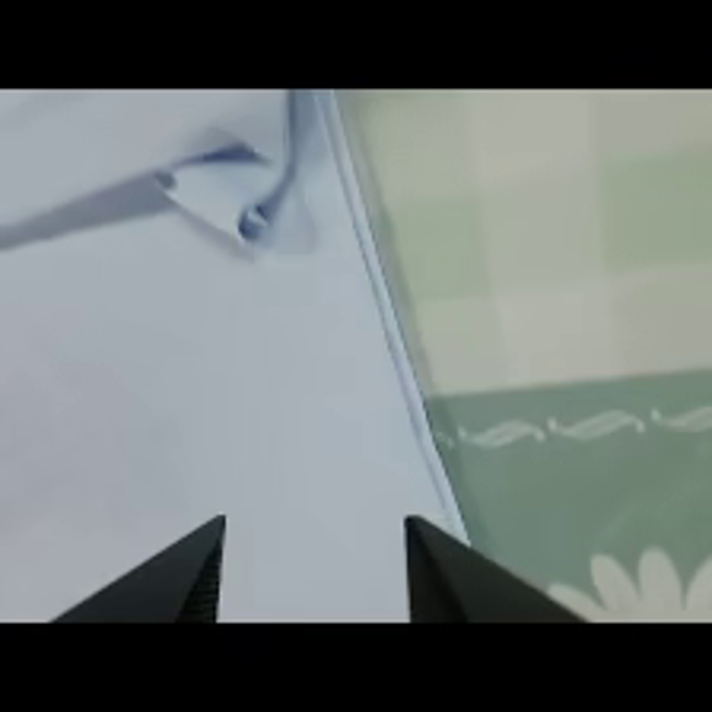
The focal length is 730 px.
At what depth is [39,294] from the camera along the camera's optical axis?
37.5 centimetres

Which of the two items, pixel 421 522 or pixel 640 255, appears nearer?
pixel 421 522

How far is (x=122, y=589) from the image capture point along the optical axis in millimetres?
143

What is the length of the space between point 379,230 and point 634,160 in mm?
95

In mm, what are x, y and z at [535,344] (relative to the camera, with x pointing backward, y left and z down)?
(-283, -88, -20)

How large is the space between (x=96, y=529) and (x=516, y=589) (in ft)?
1.011

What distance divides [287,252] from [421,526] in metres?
0.164

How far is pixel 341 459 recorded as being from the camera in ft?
1.086

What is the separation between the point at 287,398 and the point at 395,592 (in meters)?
0.104

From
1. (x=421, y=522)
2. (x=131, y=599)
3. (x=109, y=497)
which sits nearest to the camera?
(x=131, y=599)

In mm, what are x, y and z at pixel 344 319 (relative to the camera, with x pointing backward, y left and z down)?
(-312, -15, -33)

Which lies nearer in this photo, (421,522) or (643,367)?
(421,522)

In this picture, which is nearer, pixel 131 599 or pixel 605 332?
pixel 131 599

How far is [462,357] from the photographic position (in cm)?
29.6

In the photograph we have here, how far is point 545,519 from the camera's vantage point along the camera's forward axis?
30.1cm

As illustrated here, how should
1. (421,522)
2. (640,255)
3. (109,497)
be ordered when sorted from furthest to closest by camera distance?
(109,497)
(640,255)
(421,522)

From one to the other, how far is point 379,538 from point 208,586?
6.85 inches

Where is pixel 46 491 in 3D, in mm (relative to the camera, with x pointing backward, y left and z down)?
(-414, 149, 54)

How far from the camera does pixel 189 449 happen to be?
14.37 inches

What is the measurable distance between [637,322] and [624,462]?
0.055m

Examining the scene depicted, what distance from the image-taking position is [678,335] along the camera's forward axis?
10.34 inches

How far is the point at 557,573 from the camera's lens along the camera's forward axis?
305mm

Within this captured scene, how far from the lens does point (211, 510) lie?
1.214 feet
